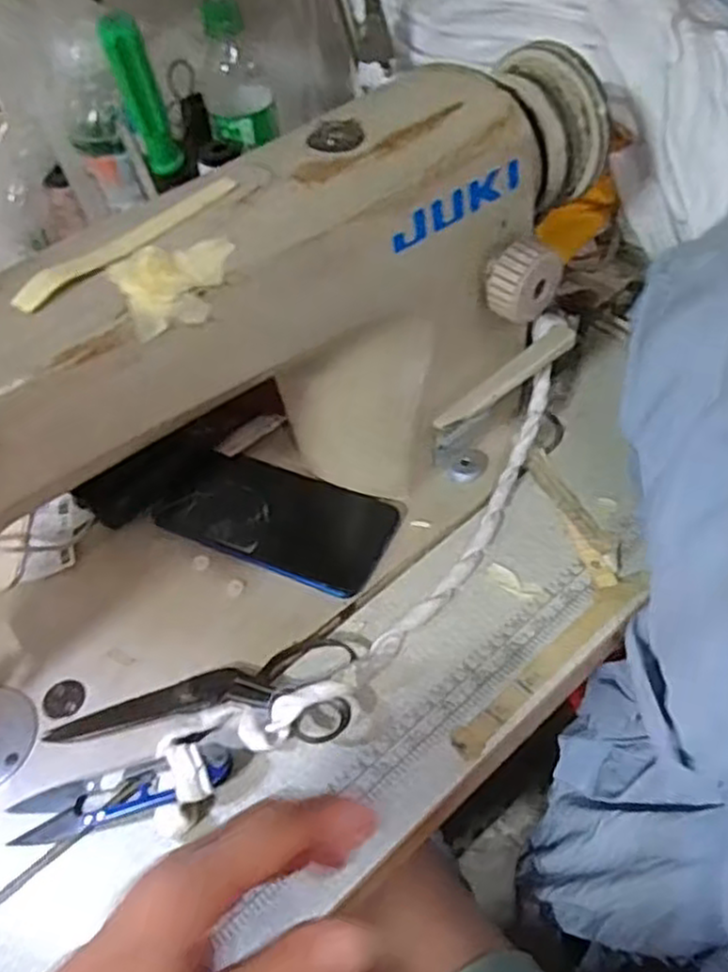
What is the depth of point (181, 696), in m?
0.392
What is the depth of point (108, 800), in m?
0.372
